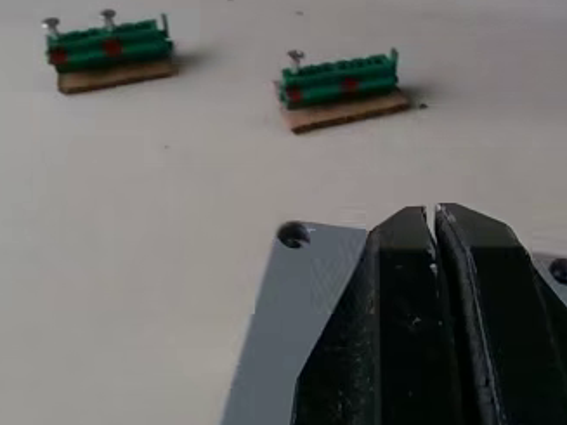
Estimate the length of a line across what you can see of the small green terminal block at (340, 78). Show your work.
Physical size ≈ 4.5 cm
Endpoints: (281, 81), (397, 77)
Apparent size = sqrt((397 - 281)^2 + (81 - 77)^2) = 116 px
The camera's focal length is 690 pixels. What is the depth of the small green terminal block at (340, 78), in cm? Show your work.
Depth = focal length * physical size / apparent size = 690 * 4.5 / 116 = 26.8 cm
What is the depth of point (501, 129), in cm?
26.6
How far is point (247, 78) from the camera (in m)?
0.280
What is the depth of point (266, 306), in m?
0.139
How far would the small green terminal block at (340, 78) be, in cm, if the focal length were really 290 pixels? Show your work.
Depth = focal length * physical size / apparent size = 290 * 4.5 / 116 = 11.2 cm
